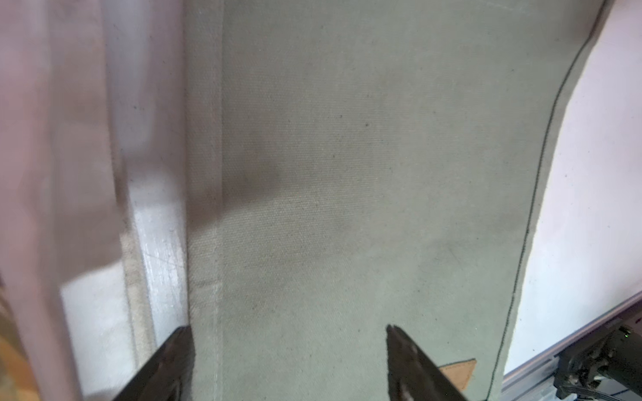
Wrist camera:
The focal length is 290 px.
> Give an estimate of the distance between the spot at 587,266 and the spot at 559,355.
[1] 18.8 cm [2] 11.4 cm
2
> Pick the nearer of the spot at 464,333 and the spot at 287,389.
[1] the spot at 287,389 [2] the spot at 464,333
1
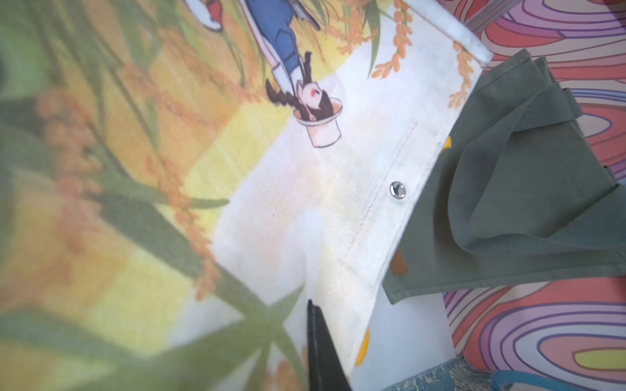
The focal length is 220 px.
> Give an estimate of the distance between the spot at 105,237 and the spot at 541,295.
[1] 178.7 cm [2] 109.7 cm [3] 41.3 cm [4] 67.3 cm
4
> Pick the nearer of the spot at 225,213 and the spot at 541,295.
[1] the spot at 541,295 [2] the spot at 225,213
2
